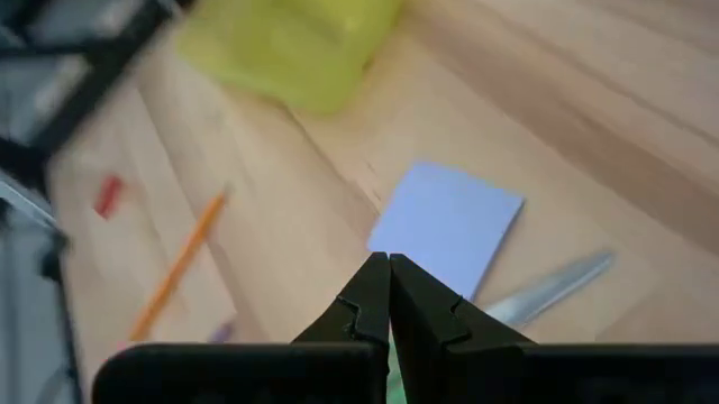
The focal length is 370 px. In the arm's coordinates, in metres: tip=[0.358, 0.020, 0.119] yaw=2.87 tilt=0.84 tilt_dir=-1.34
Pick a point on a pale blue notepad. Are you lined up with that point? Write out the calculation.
Pale blue notepad: pixel (451, 225)
Where the gripper would land if it went straight down: (474, 303)
Offset right in the picture ≈ -0.009 m
Offset up in the picture ≈ 0.047 m
Picture right, in the arm's axes = (cos(yaw), sin(yaw)) = (cos(2.87), sin(2.87)) = (-0.963, 0.268)
Picture up, in the arm's axes = (-sin(yaw), cos(yaw)) = (-0.268, -0.963)
Move = offset right × picture right + offset up × picture up = -0.009 × (-0.963, 0.268) + 0.047 × (-0.268, -0.963) = (-0.004, -0.048) m
Goal = tip + move = (0.358, 0.020) + (-0.004, -0.048) = (0.354, -0.028) m
Length of the move = √((-0.004)² + (-0.048)²) = 0.048 m
Lined up (within 0.02 m)? 0.048 ≥ 0.02, so no
